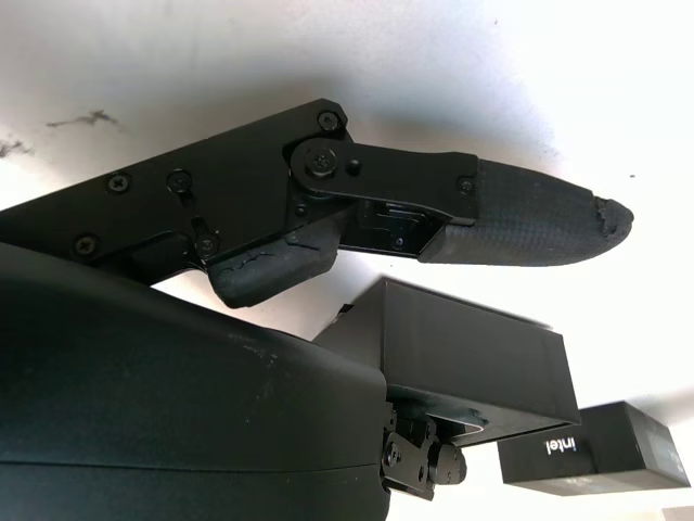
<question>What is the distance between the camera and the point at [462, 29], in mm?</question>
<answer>Around 95 millimeters.</answer>
